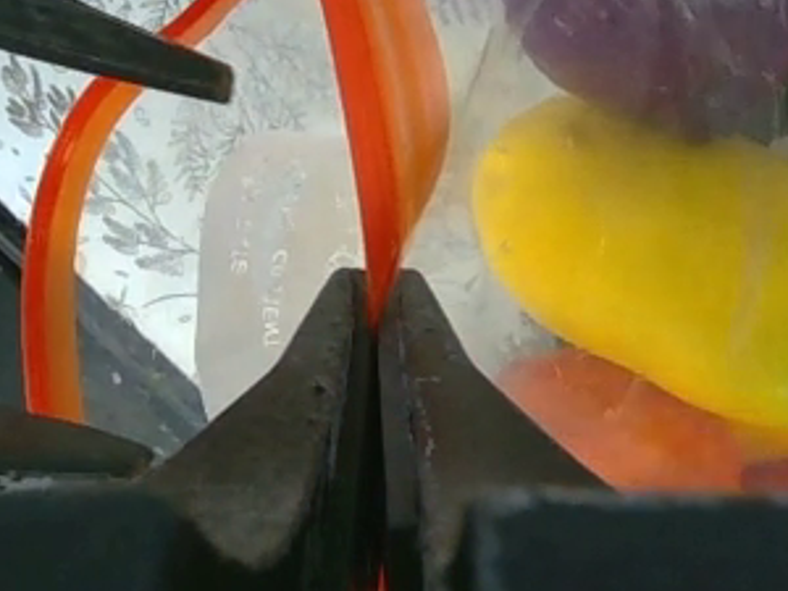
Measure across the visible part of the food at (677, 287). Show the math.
Actual size ≈ 5.3 cm
Edges: (636, 370), (750, 142)
Size in the image = √((750 - 636)² + (370 - 142)²) = 255 px
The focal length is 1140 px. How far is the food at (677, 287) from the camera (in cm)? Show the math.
Depth = focal length · actual size / size in the image = 1140 · 5.3 / 255 = 23.7 cm
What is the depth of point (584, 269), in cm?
23.8
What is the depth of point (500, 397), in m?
0.099
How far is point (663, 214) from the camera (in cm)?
23.3
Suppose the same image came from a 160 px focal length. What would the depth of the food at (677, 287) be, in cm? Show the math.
Depth = focal length · actual size / size in the image = 160 · 5.3 / 255 = 3.3 cm
